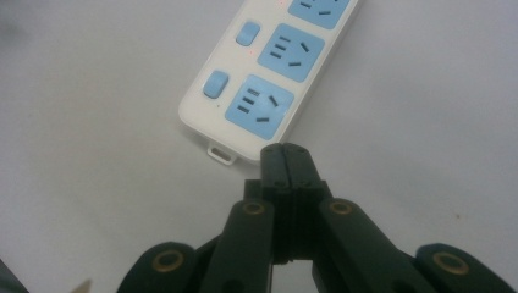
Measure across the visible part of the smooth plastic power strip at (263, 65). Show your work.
Real size ≈ 7.1 cm
Endpoints: (220, 40), (310, 93)
Size in pixels = √((310 - 220)² + (93 - 40)²) = 104 px
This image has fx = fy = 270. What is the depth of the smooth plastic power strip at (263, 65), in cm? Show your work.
Depth = focal length · real size / size in pixels = 270 · 7.1 / 104 = 18.4 cm
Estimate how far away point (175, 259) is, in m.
0.057
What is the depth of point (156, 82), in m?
0.213
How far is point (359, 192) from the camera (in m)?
0.177
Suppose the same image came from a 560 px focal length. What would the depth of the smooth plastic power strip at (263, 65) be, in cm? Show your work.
Depth = focal length · real size / size in pixels = 560 · 7.1 / 104 = 38.2 cm
